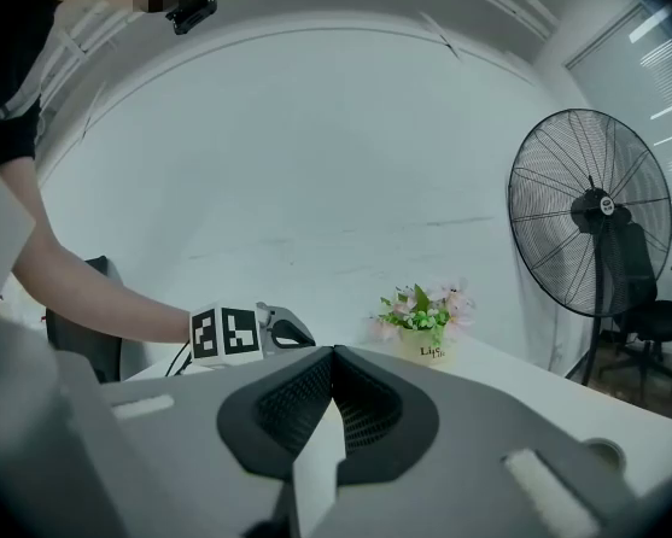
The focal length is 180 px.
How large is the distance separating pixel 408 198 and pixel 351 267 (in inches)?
10.51

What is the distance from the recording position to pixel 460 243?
1.651ft

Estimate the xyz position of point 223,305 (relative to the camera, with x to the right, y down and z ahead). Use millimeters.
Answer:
(-129, 43, 190)

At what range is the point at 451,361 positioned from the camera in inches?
12.43

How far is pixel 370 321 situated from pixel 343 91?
780 millimetres

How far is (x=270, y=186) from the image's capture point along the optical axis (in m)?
0.480

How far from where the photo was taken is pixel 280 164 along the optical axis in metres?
0.481

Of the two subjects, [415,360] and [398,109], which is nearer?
[415,360]

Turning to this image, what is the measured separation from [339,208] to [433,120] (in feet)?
1.676

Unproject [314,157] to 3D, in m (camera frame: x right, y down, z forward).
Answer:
(-0.065, -0.330, 0.485)

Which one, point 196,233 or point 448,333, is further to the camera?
point 196,233

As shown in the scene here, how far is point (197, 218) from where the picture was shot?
470 mm

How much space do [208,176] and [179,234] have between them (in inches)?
8.10

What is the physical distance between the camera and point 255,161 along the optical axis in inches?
18.78

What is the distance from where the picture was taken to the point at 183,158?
18.23 inches

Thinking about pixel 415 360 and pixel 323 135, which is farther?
pixel 323 135

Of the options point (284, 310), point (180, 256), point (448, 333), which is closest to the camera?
point (448, 333)

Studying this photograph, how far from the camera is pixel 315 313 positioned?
48.4 centimetres

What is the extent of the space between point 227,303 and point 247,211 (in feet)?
1.211

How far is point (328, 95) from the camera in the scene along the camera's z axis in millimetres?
484

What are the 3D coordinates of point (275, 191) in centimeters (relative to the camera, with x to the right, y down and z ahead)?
(-17.3, -22.2, 48.1)

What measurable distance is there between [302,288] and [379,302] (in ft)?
0.700

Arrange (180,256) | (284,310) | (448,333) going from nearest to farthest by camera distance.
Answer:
(448,333)
(284,310)
(180,256)
